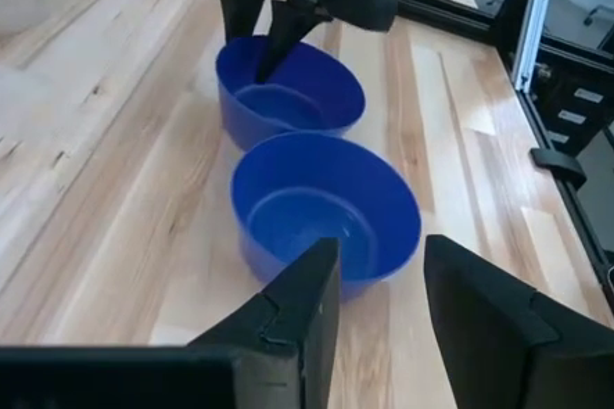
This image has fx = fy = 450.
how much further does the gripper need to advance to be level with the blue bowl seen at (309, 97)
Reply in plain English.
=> Looking down the gripper's axis, the fingertips are behind the blue bowl seen at (309, 97) by 315 millimetres.
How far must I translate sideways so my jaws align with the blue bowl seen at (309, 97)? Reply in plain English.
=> Measured left/right from the fingertips, the blue bowl seen at (309, 97) sits 44 millimetres left.
